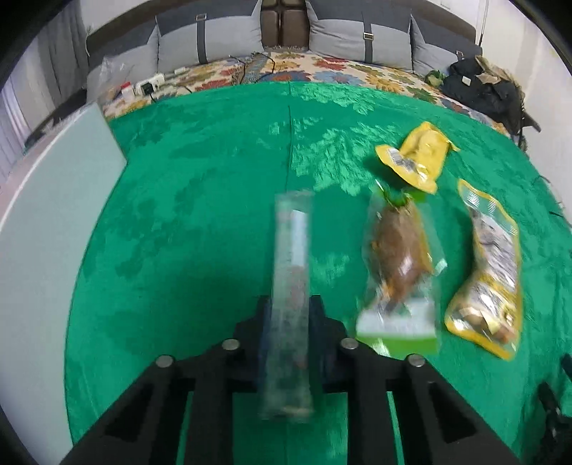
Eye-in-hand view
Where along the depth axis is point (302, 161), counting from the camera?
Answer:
20.1 cm
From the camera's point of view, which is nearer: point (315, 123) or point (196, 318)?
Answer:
Point (196, 318)
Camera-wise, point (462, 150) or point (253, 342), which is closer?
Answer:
Point (253, 342)
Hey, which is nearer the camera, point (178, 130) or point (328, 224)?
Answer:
Point (328, 224)
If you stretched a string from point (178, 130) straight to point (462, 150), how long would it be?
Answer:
41.8 cm
